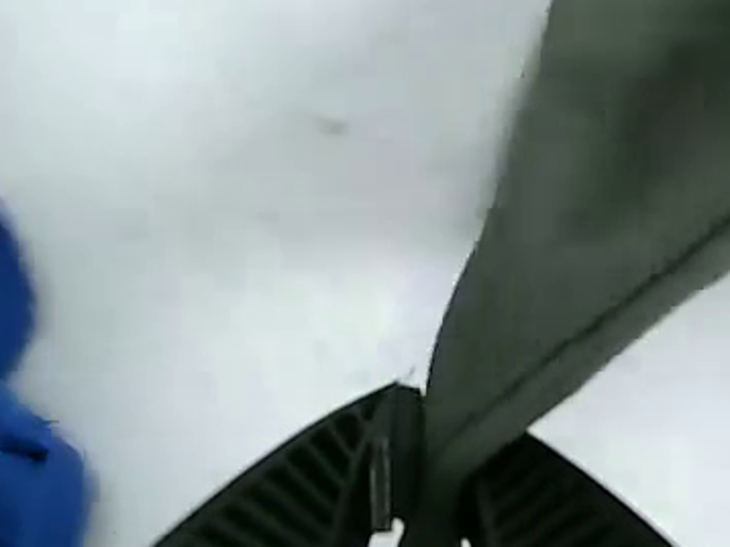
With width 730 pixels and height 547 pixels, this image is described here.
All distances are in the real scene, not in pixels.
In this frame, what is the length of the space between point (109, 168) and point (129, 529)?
116 mm

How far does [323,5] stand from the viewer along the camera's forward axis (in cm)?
25.2

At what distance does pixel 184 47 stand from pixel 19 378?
11.9 centimetres

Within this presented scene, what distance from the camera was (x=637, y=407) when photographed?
0.254 meters

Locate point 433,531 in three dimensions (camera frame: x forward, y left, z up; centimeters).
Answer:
(12.5, -0.9, -3.5)

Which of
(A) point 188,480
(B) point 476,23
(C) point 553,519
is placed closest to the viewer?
(C) point 553,519

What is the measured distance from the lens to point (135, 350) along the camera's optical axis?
292mm

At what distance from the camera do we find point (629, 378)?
253mm

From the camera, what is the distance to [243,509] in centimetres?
10.4

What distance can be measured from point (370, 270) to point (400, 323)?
0.018 m

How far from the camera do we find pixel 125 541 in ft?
1.013

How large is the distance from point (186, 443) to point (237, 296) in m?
0.052

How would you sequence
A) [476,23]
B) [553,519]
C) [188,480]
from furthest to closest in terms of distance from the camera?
[188,480], [476,23], [553,519]

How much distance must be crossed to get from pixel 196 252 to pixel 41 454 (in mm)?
79

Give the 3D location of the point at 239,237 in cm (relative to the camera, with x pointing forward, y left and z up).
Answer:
(27.5, 3.6, 1.0)

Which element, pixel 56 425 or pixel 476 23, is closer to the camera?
pixel 476 23

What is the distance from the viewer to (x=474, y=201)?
9.99 inches

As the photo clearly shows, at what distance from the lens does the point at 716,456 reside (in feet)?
0.822

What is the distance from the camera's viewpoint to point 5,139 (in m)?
0.287

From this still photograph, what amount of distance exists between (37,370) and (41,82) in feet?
0.291

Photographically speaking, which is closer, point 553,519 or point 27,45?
point 553,519

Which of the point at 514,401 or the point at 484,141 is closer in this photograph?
the point at 514,401

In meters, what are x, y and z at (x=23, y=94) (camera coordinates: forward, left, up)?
(0.282, 0.098, 0.052)
